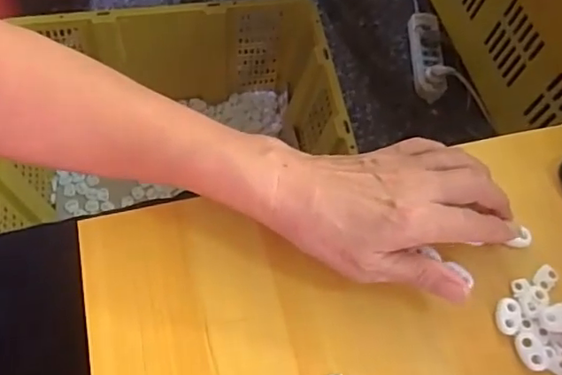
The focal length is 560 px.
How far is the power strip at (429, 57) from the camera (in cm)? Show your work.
Endpoints: (421, 11), (432, 103)
Actual size ~ 18.4 cm
Apparent size = sqrt((432 - 421)**2 + (103 - 11)**2) = 93 px
Depth = focal length * actual size / apparent size = 560 * 18.4 / 93 = 110.8 cm
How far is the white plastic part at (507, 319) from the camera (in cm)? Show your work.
Endpoints: (509, 297), (509, 337)
Actual size ~ 2.6 cm
Apparent size = 337 - 297 = 40 px
Depth = focal length * actual size / apparent size = 560 * 2.6 / 40 = 36.4 cm
